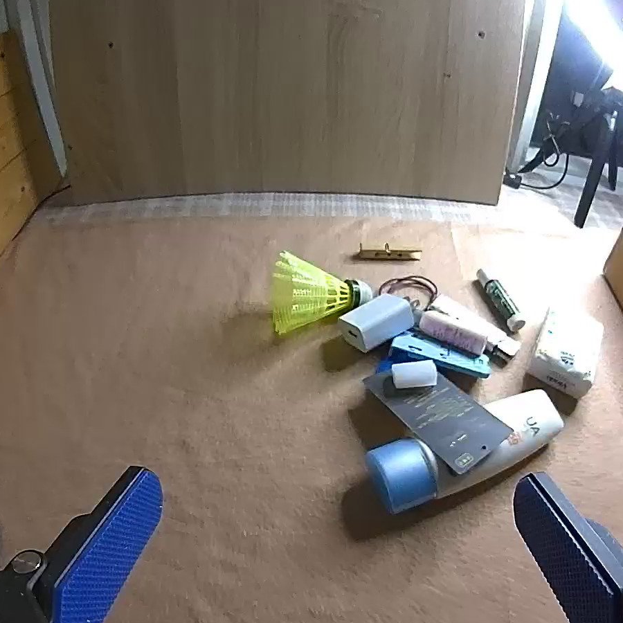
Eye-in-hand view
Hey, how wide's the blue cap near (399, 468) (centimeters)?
3.5 centimeters

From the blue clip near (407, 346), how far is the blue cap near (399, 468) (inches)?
4.0 inches

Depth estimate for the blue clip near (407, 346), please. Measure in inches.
12.3 inches

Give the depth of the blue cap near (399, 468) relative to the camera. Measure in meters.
0.241 meters

